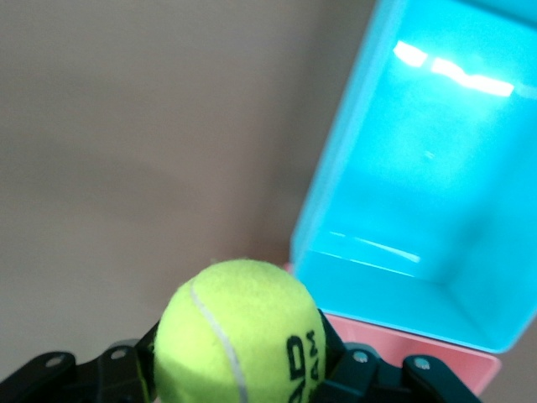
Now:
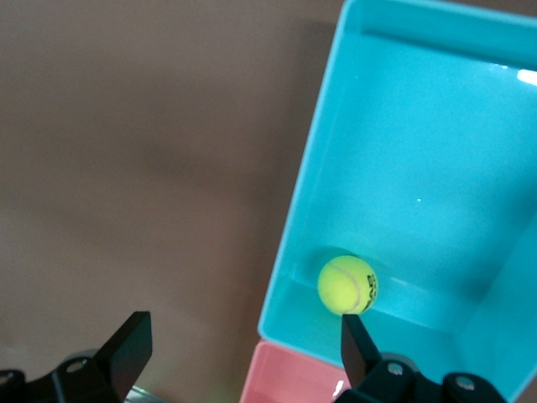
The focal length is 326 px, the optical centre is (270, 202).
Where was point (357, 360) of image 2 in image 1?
on the gripper
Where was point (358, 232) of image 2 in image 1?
[372, 193]
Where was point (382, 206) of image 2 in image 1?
[396, 166]
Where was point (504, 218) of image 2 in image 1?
[493, 172]
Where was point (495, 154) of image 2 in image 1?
[492, 115]
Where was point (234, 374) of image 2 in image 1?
hidden
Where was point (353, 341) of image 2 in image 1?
on the gripper
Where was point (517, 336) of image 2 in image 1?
[512, 269]
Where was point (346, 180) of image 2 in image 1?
[365, 141]
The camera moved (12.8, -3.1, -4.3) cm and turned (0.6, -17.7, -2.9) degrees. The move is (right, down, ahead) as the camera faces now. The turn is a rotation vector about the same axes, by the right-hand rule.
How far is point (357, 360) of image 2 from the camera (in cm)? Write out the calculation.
Match in image 1: it moves with the camera, so can't triangulate
Depth ≈ 12.0 cm
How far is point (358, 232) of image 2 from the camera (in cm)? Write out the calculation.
Match in image 1: (372, 193)
Lens distortion: small
Corrected for the turn = (372, 193) rotated by (-0.6, 17.7, 2.9) degrees = (499, 204)
Disparity in x = 499 − 358 = 141 px
Pixels from centre = 499 − 270 = 229 px
Depth = (focal length × move right − pixels from centre × move ahead) / disparity = (326 × 12.8 − 229 × (-4.3)) / 141 = (4172.8 − (-984.7)) / 141 = 5157.5 / 141 = 36.6 cm
